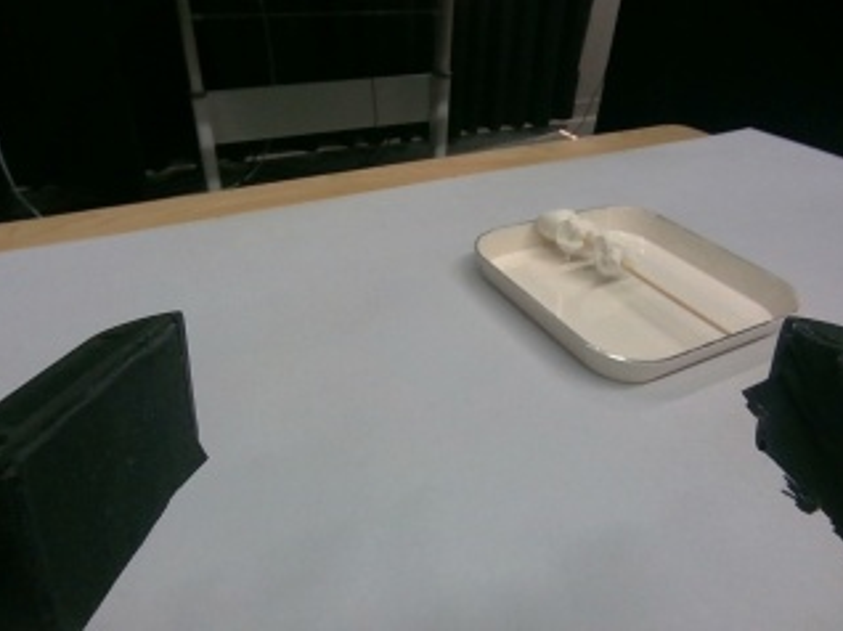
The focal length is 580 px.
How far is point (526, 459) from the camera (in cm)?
24.3
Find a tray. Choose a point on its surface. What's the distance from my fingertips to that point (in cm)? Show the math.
Where the fingertips would meet: pixel (470, 351), depth ≈ 11.4 cm
Tray: pixel (695, 303), depth ≈ 34.4 cm
Ahead = object depth − fingertip depth = 34.4 − 11.4 = 23.0 cm
Right of the fingertips ≈ 15.5 cm
Down from the fingertips ≈ -1.3 cm
Straight-line distance = √(ahead² + right² + down²) = √(23.0² + 15.5² + (-1.3)²) = 27.8 cm
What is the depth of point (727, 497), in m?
0.231
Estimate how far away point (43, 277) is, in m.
0.348
